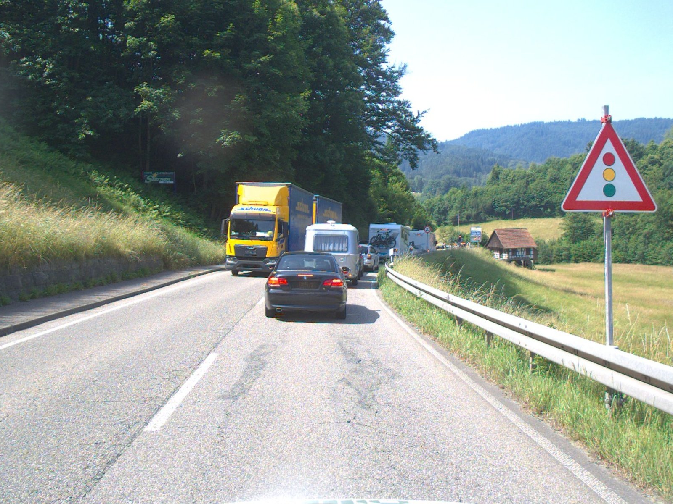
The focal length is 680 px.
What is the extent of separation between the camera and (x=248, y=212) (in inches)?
1166

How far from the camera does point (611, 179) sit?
225 inches

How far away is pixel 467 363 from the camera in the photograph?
9277mm

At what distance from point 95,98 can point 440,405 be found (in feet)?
137

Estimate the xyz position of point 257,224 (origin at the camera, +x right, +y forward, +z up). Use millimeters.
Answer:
(-3662, 31458, 1234)

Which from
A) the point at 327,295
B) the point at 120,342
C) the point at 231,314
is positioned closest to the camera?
the point at 120,342

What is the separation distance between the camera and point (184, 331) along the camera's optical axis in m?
11.8

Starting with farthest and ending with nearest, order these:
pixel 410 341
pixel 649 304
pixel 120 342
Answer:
pixel 649 304 → pixel 410 341 → pixel 120 342

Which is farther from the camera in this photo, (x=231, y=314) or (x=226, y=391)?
(x=231, y=314)

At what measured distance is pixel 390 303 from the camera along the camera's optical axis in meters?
18.3

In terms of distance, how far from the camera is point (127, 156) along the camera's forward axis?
154 feet

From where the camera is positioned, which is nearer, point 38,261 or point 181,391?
point 181,391

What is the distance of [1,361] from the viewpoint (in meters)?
8.54

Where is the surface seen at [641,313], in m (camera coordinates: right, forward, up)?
(28.85, 65.15, -5.57)

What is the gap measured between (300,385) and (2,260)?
10073mm

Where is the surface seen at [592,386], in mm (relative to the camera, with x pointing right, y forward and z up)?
(2415, 6494, -1216)

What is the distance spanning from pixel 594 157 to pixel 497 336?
5.30 meters

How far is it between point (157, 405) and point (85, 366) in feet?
7.57

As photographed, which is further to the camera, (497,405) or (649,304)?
(649,304)

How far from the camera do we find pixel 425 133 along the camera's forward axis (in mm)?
77762

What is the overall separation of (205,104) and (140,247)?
20.5 meters

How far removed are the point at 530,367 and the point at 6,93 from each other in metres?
40.8

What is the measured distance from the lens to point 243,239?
29382 millimetres
